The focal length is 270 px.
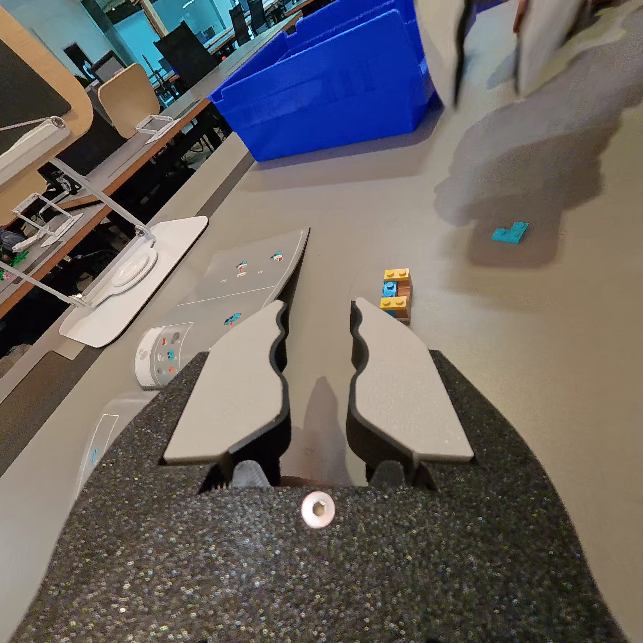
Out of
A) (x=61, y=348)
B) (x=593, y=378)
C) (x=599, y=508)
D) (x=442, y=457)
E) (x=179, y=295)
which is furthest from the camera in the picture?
(x=61, y=348)

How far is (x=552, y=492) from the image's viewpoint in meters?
0.056

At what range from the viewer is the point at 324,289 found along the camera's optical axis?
22.8 centimetres

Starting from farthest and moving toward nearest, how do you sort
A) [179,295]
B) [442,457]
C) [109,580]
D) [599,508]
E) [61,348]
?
[61,348] → [179,295] → [599,508] → [442,457] → [109,580]

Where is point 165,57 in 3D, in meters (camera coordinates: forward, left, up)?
(2.211, 1.254, 2.125)

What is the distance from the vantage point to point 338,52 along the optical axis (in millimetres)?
271

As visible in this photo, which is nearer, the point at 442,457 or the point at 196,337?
the point at 442,457

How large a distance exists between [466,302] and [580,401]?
2.86 inches

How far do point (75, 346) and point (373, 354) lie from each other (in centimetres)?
41.6

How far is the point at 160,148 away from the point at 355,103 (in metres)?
1.659

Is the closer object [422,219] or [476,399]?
[476,399]

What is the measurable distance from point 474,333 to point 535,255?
0.067 metres

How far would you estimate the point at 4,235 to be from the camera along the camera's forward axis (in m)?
1.501

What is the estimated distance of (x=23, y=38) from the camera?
32.2cm

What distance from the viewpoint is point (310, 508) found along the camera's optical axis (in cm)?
5.1

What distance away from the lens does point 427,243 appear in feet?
0.693

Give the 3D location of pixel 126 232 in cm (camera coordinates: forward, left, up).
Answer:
(175.2, 124.7, 56.8)

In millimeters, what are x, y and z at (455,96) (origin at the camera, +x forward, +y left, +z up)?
(158, -77, 129)

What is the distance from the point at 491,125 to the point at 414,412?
31.6 centimetres

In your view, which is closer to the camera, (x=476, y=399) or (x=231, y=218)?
(x=476, y=399)

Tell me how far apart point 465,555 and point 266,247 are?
29.0 cm

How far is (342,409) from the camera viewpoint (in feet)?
0.539

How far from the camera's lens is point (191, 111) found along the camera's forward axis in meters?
1.633
